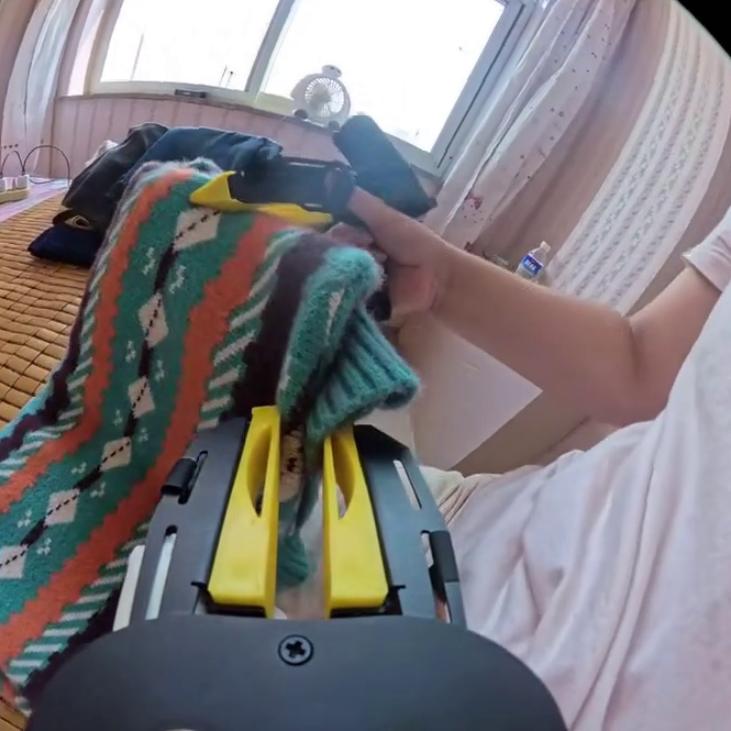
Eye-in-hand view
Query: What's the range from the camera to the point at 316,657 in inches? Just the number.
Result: 1.5
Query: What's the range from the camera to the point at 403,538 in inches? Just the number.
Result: 2.8
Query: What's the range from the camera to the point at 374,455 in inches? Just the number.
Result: 3.8
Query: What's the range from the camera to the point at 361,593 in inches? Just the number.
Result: 2.2
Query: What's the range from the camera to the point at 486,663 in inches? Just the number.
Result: 1.5
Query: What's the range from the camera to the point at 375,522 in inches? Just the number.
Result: 2.9
